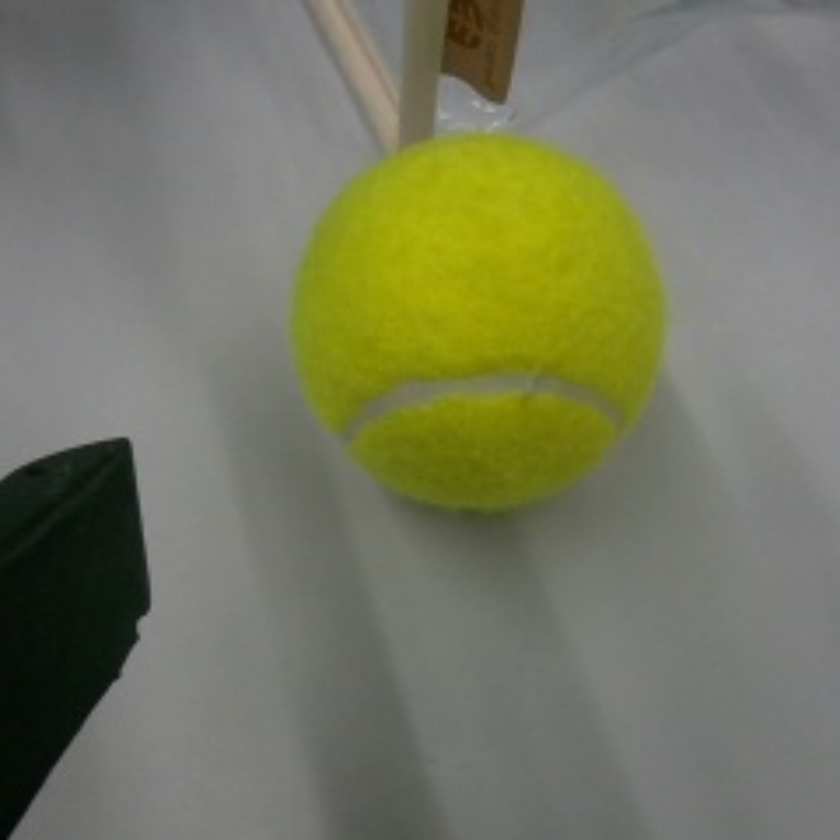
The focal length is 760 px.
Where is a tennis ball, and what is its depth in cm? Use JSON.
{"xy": [481, 295], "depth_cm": 11.0}
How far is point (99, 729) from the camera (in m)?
0.14
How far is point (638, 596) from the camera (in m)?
0.15
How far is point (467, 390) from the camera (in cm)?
11.3
